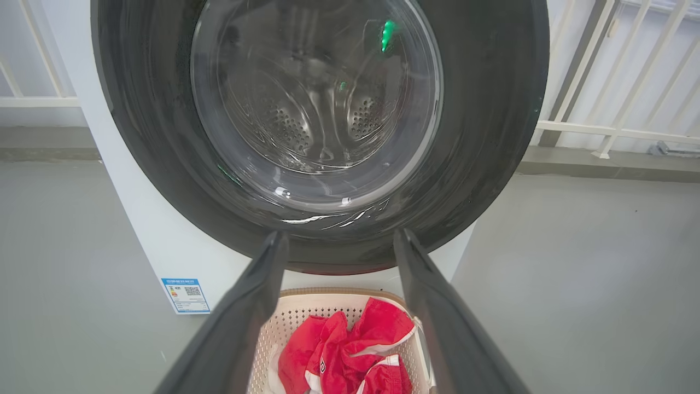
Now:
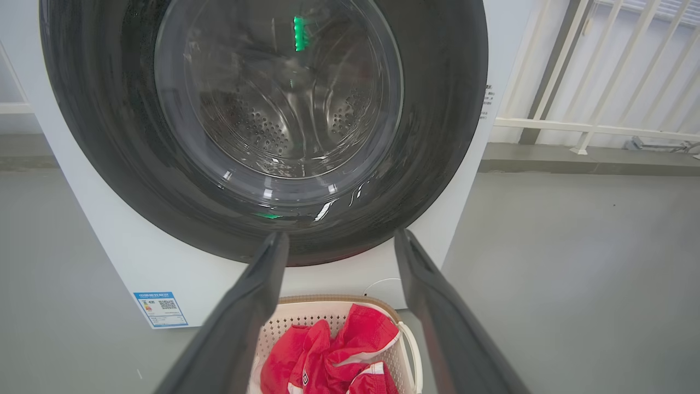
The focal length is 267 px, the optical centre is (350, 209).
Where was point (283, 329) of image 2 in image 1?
[301, 319]
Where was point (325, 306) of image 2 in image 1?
[341, 299]
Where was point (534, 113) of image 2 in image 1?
[555, 115]
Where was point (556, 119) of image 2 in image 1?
[578, 122]
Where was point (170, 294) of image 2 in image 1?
[196, 281]
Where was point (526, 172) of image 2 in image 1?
[546, 174]
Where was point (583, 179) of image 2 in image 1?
[605, 184]
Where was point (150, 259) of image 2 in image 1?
[179, 246]
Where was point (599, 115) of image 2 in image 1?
[623, 118]
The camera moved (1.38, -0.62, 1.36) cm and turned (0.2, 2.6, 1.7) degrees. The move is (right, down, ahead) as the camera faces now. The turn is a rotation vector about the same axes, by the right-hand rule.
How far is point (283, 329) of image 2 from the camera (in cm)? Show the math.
Match in image 1: (301, 319)
Lens distortion: small
With the camera's turn undone = (301, 319) rotated by (-0.2, -2.6, -1.7) degrees = (292, 323)
Shift in x = 292 - 283 = 9 px, too small to triangulate
Depth by eye ~ 52.2 cm
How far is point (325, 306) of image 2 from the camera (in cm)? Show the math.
Match in image 1: (341, 299)
Lens distortion: small
With the camera's turn undone = (341, 299) rotated by (-0.2, -2.6, -1.7) degrees = (332, 301)
Shift in x = 332 - 325 = 7 px, too small to triangulate
Depth by eye ~ 50.8 cm
